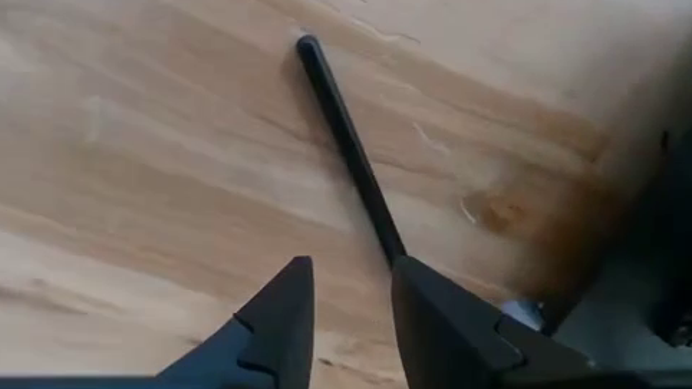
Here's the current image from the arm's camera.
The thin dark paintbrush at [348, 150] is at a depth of 4.9 inches.
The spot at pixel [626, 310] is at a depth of 5.4 inches.
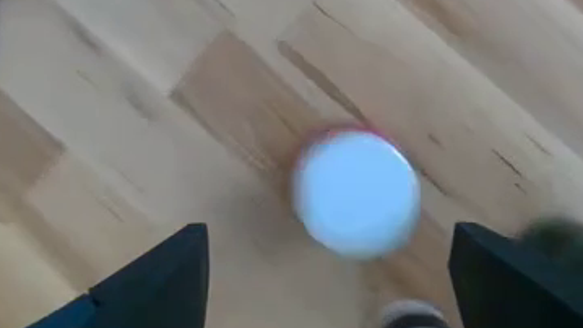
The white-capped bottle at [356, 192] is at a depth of 4.6 inches.
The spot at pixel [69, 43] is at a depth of 8.7 inches.
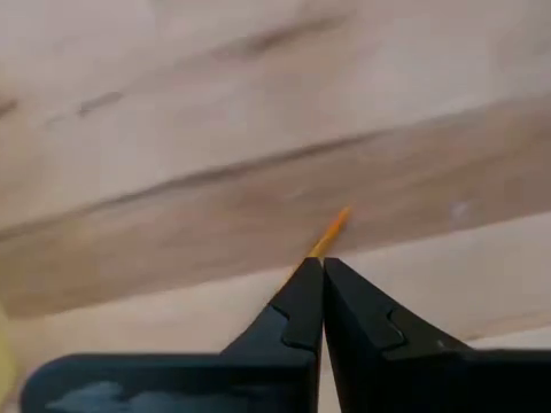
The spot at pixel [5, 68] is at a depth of 4.9 inches.
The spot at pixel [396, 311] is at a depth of 2.7 inches.
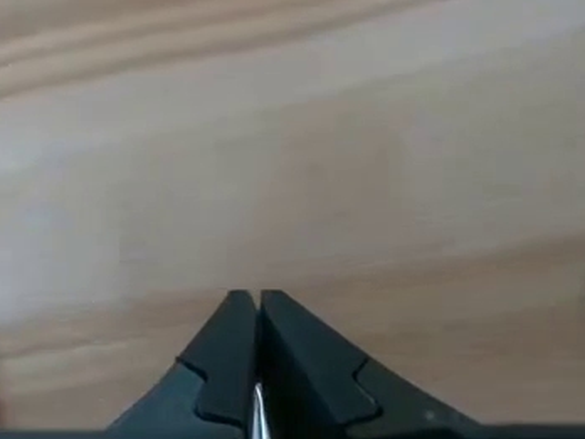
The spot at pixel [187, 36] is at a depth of 4.5 inches.
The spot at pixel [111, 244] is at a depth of 4.7 inches.
